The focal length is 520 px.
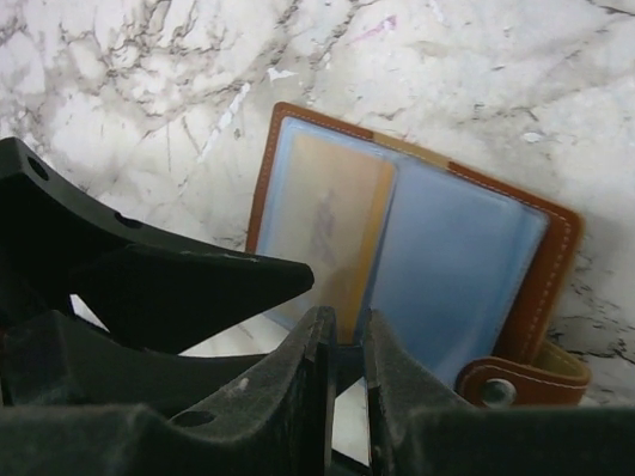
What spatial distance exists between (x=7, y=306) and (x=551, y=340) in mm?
161

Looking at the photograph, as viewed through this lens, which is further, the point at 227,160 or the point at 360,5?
the point at 227,160

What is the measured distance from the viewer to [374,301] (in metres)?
0.204

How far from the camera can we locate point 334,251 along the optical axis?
8.79 inches

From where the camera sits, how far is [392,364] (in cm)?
9.8

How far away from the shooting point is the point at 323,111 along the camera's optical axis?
0.236 meters

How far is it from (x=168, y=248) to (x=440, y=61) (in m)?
0.120

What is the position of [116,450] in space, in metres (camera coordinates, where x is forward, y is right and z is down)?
(0.033, -0.013, 0.013)

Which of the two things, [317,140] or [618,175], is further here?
[317,140]

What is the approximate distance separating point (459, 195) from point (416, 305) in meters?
0.043

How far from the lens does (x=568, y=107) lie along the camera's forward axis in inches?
6.44

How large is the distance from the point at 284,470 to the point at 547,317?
0.368 feet

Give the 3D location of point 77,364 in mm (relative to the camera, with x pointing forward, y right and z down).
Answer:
(105, -47, 25)

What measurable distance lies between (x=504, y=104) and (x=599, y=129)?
0.112 ft

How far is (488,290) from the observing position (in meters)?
0.160

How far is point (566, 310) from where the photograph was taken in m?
0.168

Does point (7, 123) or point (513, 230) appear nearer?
point (513, 230)

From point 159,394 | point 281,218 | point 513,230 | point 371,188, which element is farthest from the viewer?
point 281,218

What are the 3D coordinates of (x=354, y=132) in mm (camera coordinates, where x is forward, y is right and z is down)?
(216, 16, -44)

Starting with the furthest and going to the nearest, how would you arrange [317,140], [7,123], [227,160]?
1. [7,123]
2. [227,160]
3. [317,140]

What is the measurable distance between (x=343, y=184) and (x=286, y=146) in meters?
0.039

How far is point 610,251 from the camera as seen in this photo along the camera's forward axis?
158mm

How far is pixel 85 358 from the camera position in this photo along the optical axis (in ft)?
0.361
